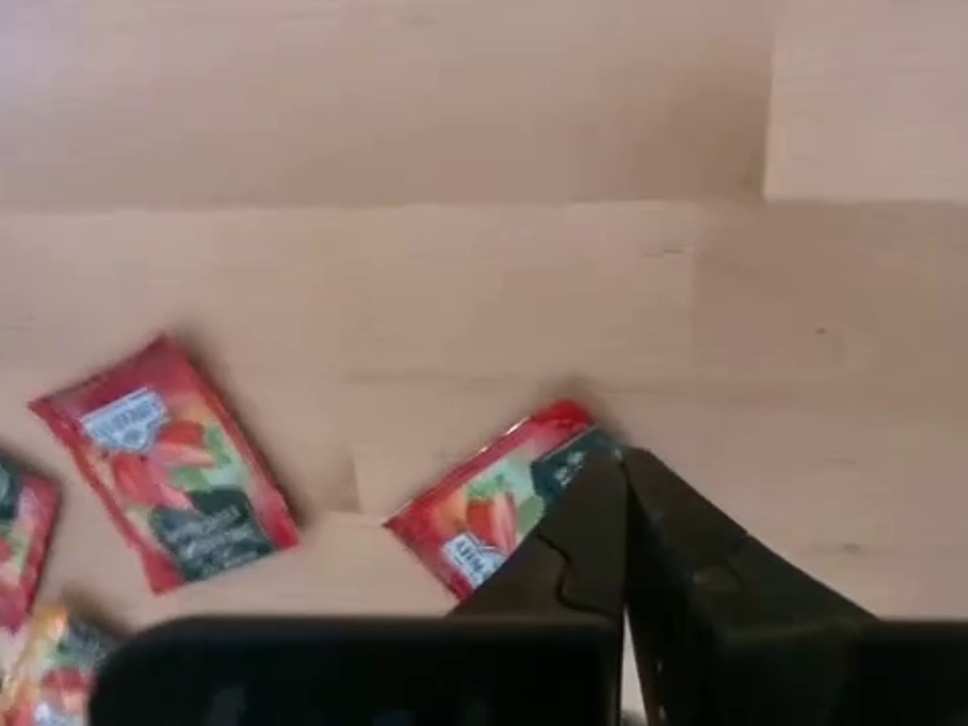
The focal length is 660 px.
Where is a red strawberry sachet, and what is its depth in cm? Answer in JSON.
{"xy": [144, 424], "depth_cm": 20.1}
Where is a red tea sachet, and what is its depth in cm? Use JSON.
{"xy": [67, 648], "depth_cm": 24.2}
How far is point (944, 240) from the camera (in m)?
0.15
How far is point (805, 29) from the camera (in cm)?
14.3
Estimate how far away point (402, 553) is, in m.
0.21
